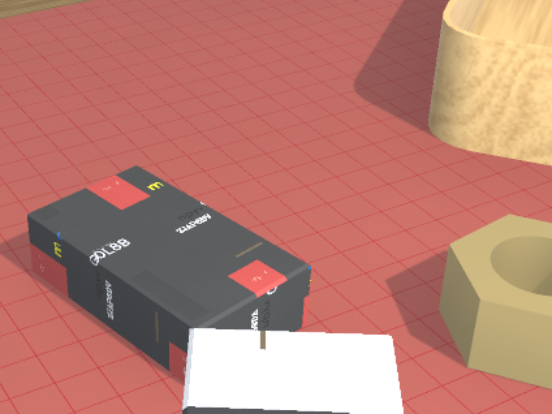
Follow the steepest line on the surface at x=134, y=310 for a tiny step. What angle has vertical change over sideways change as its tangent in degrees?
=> 90
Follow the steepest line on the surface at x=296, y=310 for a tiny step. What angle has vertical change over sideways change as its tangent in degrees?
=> 90
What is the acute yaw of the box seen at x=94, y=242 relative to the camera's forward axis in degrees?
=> 48
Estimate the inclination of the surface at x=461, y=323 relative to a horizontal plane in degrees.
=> 90
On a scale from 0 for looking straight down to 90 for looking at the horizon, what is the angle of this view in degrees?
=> 58
